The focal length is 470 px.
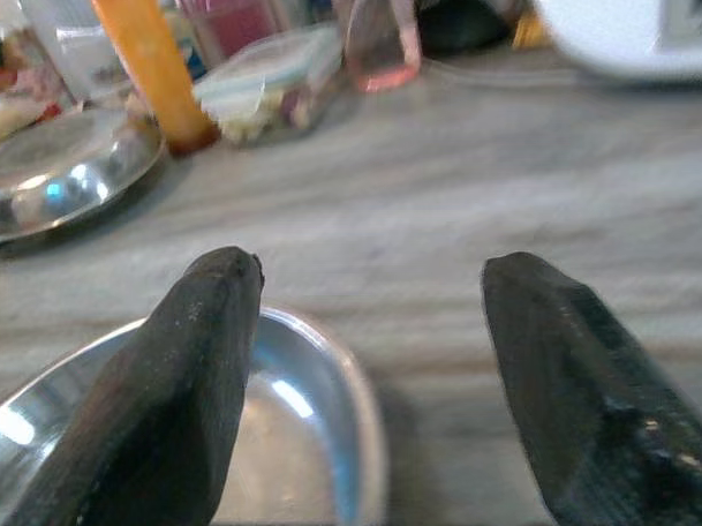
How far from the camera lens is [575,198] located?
192 mm

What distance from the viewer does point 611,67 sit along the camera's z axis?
264mm

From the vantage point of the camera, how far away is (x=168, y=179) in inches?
13.76

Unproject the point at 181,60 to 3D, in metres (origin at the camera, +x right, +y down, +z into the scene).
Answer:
(-0.135, -0.161, 0.365)

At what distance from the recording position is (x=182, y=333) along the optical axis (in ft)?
0.215

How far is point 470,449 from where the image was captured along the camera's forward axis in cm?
12.2

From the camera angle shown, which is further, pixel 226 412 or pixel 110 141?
pixel 110 141

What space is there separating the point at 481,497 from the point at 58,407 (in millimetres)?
159

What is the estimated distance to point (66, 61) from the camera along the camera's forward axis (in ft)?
2.125

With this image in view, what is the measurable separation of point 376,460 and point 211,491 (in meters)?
0.062

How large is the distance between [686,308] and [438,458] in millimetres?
84

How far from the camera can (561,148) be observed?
8.90 inches

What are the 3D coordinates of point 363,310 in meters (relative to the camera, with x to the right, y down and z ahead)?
(0.004, 0.018, 0.174)

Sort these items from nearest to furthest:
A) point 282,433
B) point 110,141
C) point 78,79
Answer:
1. point 282,433
2. point 110,141
3. point 78,79

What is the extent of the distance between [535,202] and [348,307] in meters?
0.093

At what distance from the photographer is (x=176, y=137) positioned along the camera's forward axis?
383 millimetres

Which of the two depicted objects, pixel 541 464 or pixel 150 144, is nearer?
pixel 541 464

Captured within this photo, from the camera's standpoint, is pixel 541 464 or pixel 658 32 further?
pixel 658 32

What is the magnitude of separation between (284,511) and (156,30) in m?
0.358

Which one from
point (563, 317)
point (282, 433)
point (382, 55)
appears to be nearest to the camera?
point (563, 317)

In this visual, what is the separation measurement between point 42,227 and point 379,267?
9.59 inches

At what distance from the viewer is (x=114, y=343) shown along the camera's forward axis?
18.8 cm

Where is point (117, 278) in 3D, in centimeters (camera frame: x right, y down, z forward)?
(-12.9, 0.8, 25.6)
